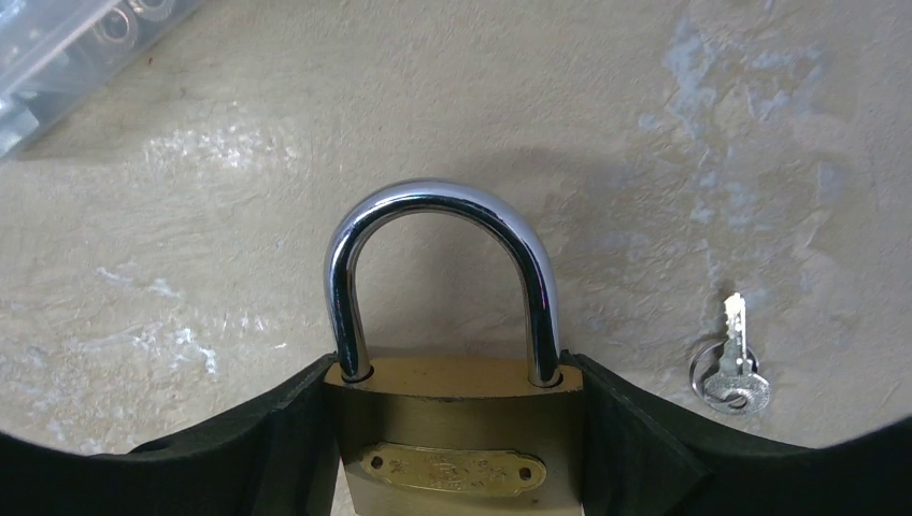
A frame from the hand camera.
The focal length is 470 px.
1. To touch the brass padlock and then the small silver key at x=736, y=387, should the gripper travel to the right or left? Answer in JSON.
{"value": "right"}
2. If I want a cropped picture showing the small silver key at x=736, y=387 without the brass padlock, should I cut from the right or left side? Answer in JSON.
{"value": "left"}
